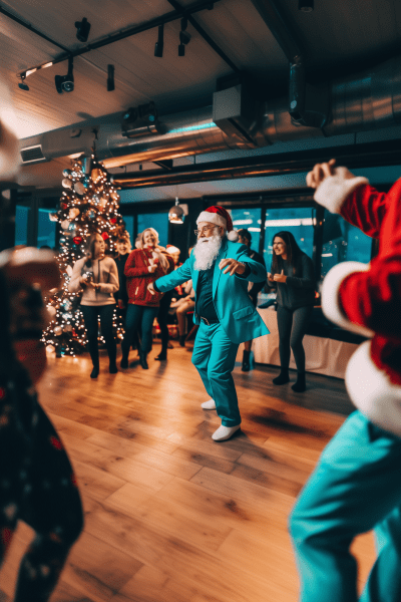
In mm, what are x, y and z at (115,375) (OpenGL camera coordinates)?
(-903, -796, -3584)

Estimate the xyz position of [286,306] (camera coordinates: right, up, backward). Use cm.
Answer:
(87, -6, -340)

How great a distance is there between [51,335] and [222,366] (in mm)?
2975

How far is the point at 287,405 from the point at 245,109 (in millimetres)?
2680

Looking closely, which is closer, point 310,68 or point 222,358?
point 222,358

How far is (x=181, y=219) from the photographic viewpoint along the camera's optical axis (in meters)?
5.36

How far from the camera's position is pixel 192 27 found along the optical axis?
2.72 metres

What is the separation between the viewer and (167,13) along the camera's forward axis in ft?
8.48

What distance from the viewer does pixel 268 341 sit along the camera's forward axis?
165 inches

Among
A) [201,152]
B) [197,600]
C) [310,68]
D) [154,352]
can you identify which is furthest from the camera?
[154,352]

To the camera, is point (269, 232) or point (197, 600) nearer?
point (197, 600)

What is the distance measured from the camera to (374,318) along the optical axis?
2.12 ft

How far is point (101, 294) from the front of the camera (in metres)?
3.41

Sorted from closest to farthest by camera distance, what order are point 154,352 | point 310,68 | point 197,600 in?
1. point 197,600
2. point 310,68
3. point 154,352

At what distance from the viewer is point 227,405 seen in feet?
7.43

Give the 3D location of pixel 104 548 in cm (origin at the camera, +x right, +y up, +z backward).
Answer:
(-39, -100, -137)

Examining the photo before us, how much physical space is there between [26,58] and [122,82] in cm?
94

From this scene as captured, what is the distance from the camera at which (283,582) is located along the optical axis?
49.0 inches

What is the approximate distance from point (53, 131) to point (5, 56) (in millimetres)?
1244

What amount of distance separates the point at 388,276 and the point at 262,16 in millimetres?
2513

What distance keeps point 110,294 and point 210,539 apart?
255 centimetres

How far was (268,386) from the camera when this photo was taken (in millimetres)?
3484

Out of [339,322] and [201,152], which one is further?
[201,152]
